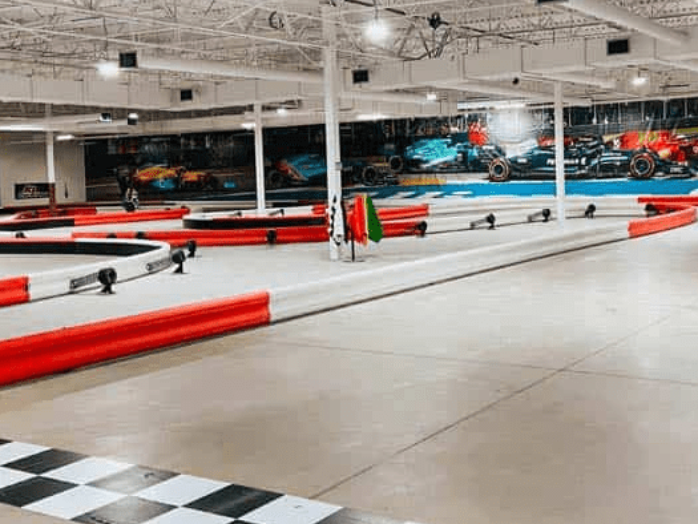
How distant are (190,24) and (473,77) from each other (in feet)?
18.5

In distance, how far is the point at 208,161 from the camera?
35.9 m

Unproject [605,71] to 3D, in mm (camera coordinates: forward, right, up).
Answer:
(22457, 6406, 4761)

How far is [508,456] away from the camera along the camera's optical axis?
4040 millimetres

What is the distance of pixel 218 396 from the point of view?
211 inches

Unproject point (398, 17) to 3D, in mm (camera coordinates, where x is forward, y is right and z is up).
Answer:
(14998, 813, 4034)

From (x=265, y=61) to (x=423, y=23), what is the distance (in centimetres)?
579

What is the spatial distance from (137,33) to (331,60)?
189 inches

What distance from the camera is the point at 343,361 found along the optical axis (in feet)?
20.6

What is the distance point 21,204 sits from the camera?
35.8 meters

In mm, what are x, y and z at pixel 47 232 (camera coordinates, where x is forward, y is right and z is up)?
(21865, -7058, 712)

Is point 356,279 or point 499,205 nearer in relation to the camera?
point 356,279

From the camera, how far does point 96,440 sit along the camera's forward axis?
4574 mm

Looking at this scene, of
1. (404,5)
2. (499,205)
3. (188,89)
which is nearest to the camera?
(404,5)

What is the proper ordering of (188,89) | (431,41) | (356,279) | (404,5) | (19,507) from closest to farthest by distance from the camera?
(19,507) < (356,279) < (404,5) < (431,41) < (188,89)

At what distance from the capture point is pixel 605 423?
4.50 meters

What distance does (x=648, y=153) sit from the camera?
27.1 m

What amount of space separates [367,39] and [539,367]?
12558 millimetres

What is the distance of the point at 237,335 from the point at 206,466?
329cm

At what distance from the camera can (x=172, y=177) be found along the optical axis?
36534mm

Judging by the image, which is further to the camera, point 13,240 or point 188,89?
point 188,89

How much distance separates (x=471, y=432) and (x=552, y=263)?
8.18 metres

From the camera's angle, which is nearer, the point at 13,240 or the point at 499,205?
the point at 13,240
